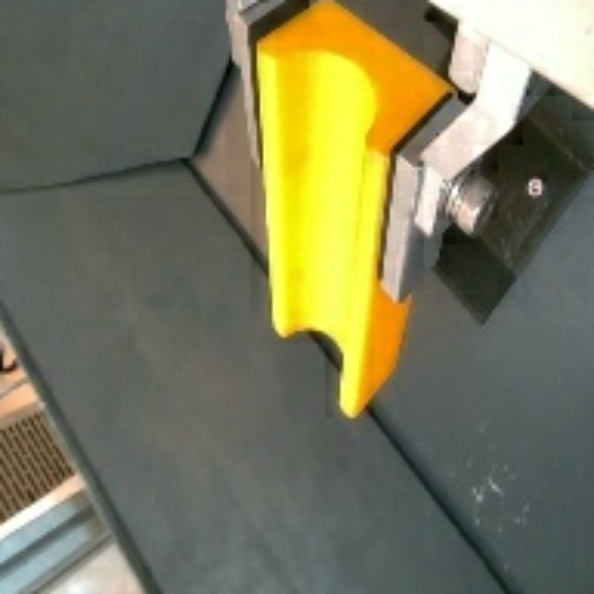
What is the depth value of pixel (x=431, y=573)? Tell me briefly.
The z-distance from the camera to pixel (x=431, y=573) is 37.9 centimeters.
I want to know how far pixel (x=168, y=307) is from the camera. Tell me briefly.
The z-distance from the camera to pixel (x=168, y=307) is 45.4 centimeters.
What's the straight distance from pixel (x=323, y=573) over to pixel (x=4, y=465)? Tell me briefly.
The distance from pixel (x=323, y=573) to pixel (x=4, y=465) is 120.4 centimeters.
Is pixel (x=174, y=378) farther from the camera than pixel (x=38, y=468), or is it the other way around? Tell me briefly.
As for pixel (x=174, y=378) and pixel (x=38, y=468), the farther away is pixel (x=38, y=468).
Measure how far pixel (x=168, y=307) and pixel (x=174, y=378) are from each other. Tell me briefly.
Straight-line distance, pixel (x=168, y=307) to pixel (x=174, y=378): 5.2 centimeters.
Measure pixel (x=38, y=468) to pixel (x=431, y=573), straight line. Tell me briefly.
distance from pixel (x=38, y=468) to pixel (x=431, y=573) is roughly 123.2 centimeters
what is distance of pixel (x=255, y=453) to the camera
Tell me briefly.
In camera coordinates, pixel (x=255, y=453) has a depth of 41.2 centimeters.
